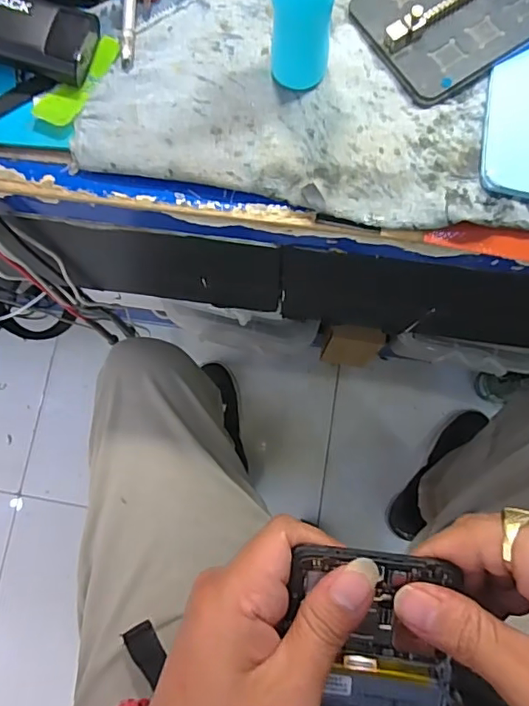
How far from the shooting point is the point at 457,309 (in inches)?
19.84

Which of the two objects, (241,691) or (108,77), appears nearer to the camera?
(241,691)

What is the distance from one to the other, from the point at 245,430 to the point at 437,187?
845 mm

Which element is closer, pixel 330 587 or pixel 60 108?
pixel 330 587

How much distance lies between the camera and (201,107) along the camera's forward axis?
0.33 m

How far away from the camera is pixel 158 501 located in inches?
19.11

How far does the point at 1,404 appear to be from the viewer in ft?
3.68

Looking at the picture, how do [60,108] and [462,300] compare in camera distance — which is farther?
[462,300]

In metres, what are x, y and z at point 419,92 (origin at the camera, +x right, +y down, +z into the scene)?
(0.094, -0.158, 0.317)

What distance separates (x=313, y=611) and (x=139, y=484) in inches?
12.23

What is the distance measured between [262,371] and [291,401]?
0.09 meters

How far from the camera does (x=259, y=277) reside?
1.717ft

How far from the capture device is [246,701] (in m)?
0.20

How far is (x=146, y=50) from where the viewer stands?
335 millimetres

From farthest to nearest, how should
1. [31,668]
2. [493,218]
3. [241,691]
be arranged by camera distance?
[31,668], [493,218], [241,691]

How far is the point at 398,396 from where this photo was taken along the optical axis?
3.573 ft

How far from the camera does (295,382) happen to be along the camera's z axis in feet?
3.66

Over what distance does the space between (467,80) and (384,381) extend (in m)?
0.82

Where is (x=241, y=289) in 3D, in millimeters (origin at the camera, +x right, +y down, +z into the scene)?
(-23, -64, 526)

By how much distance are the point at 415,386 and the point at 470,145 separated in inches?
32.14

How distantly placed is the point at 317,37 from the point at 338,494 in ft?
2.98

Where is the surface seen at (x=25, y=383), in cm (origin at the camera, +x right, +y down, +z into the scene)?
(-51.1, 6.5, 111.3)

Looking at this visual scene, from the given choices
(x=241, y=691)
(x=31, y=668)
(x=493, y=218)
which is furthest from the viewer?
(x=31, y=668)
